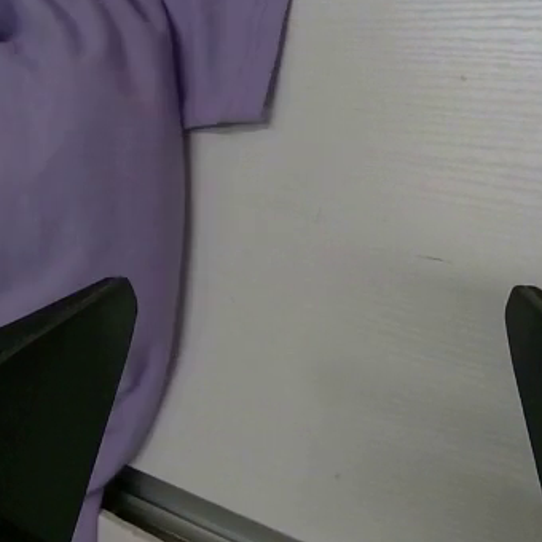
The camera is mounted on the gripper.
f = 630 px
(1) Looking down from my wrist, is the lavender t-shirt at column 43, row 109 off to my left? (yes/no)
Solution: Yes.
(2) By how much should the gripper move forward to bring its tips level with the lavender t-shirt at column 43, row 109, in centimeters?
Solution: 17.6 cm.
